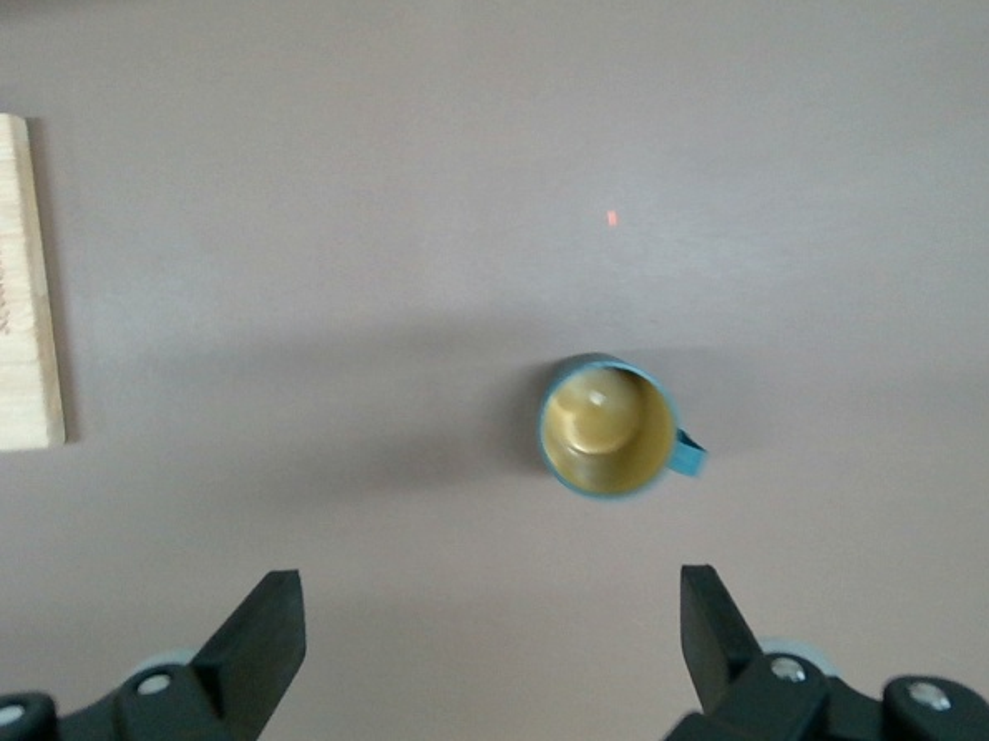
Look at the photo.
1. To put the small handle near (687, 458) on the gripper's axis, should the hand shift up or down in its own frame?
down
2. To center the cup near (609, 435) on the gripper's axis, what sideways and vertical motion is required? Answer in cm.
6.8 cm to the right, 4.0 cm down
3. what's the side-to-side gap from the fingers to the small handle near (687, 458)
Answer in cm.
10.7 cm to the right
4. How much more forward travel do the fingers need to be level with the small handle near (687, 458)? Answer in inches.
approximately 9.0 in
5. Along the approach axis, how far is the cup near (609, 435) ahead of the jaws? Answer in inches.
approximately 11.8 in
